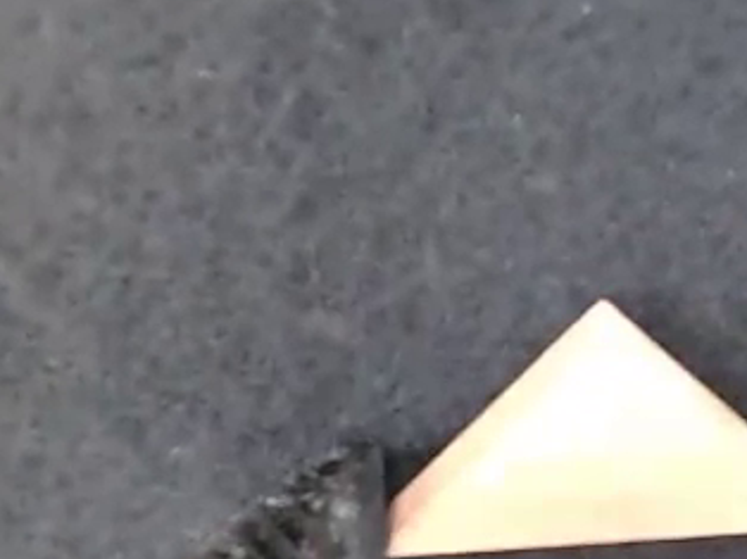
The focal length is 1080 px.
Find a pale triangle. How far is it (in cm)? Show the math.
Pixel: (595, 438)
Edges: (591, 308), (607, 543)
Size in the image = √((607 − 591)² + (543 − 308)²) = 236 px
True size ≈ 2.4 cm
Distance = focal length × true size ÷ size in the image = 1080 × 2.4 ÷ 236 = 11.0 cm
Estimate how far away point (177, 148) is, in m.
0.100
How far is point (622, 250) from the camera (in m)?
0.107
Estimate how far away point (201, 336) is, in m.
0.109
